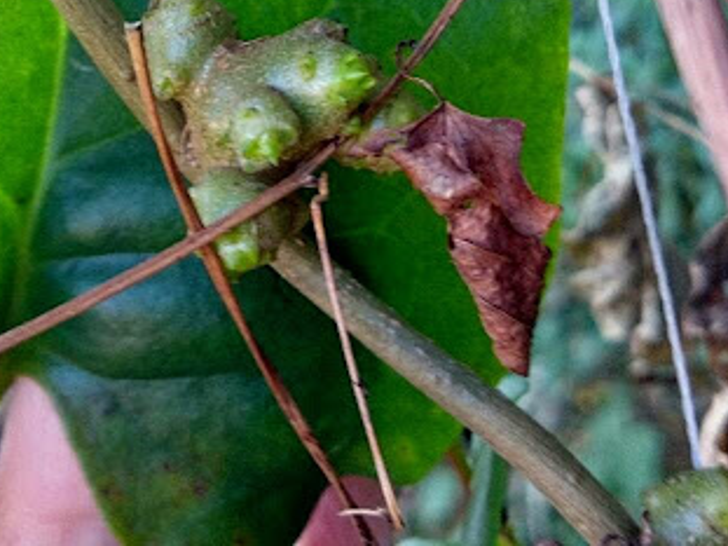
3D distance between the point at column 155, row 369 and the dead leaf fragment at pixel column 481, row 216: 0.07 metres.
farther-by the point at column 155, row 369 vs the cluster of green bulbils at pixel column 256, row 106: 0.05 metres.
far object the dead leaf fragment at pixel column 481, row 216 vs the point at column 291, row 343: The point at column 291, row 343.
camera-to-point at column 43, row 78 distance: 0.27 metres.
